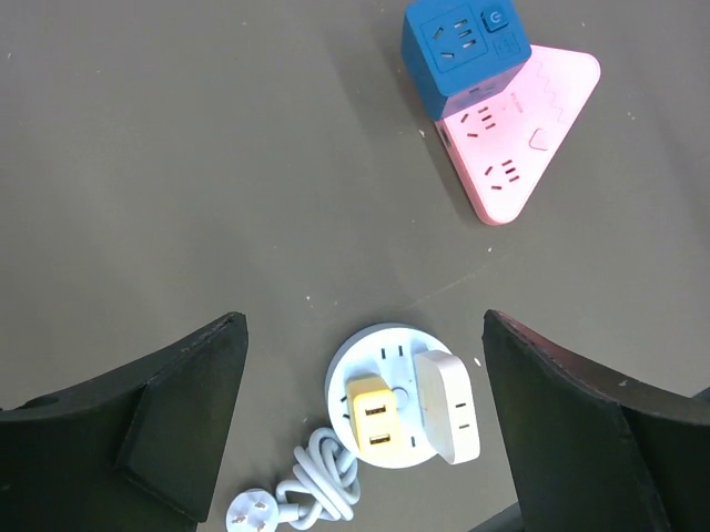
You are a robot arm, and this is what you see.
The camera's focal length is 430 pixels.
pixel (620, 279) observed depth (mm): 360
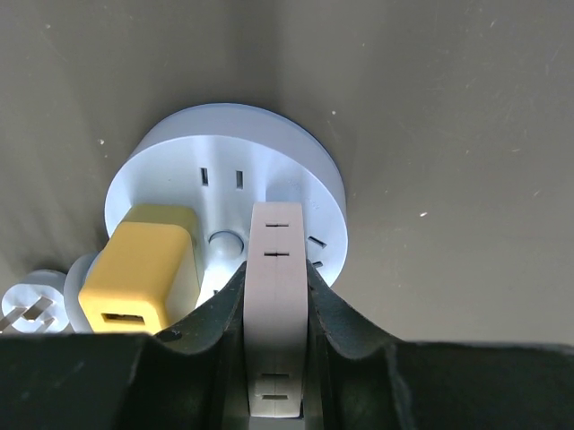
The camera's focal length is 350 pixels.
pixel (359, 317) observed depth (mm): 88
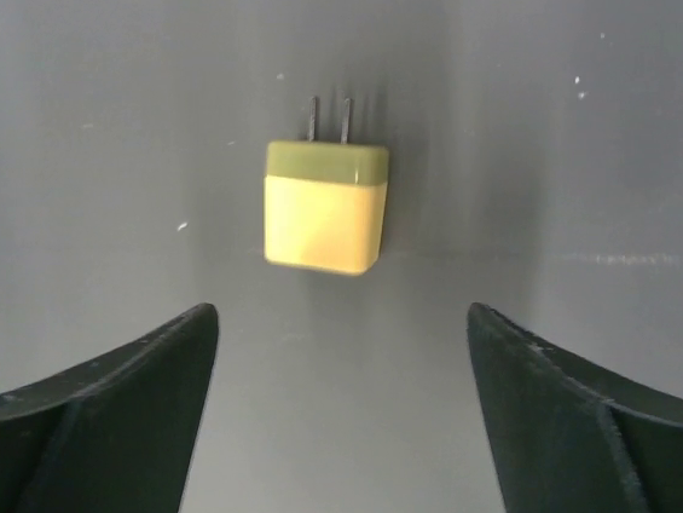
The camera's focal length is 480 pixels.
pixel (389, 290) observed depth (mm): 190
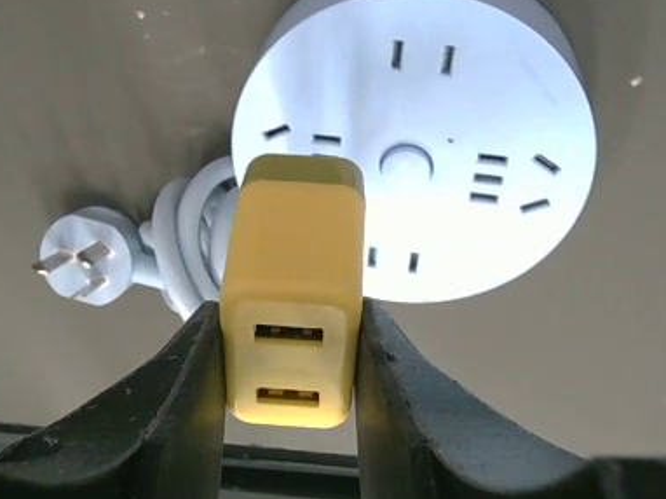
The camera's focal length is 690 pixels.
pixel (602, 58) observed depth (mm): 192
